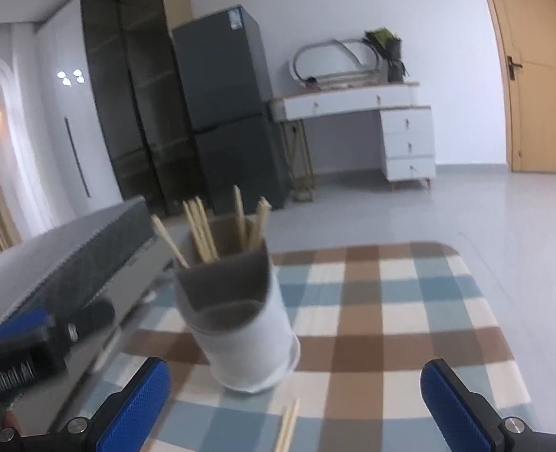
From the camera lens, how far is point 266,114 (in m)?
1.803

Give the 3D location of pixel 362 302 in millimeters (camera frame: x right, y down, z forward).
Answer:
(127, 112, 426)

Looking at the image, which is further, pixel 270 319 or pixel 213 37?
pixel 213 37

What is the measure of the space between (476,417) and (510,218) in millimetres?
1708

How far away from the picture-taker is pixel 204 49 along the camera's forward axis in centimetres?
163.7

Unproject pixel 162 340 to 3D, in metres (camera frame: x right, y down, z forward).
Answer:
(-0.194, 0.182, 0.443)

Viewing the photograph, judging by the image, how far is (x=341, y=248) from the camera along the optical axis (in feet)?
1.948

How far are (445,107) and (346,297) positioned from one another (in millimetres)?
2232

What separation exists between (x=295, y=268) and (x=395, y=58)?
1.965 m

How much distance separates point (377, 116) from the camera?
1810 mm

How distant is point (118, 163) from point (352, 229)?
187.3 centimetres

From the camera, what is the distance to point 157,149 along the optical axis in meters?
2.061

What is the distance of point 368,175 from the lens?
2.331 m

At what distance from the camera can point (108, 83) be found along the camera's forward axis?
1.894m

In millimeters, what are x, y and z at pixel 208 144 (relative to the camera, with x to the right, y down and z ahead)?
(-454, -543, 1889)

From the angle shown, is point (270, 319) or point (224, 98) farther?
point (224, 98)

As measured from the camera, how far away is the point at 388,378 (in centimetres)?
28.8

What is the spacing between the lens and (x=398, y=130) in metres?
1.721

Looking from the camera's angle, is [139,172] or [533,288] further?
[139,172]

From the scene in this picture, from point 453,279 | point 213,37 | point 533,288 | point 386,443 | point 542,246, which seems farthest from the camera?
point 213,37

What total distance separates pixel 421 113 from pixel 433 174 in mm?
427

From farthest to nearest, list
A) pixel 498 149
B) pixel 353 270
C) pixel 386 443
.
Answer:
1. pixel 498 149
2. pixel 353 270
3. pixel 386 443

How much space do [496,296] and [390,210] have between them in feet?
2.989
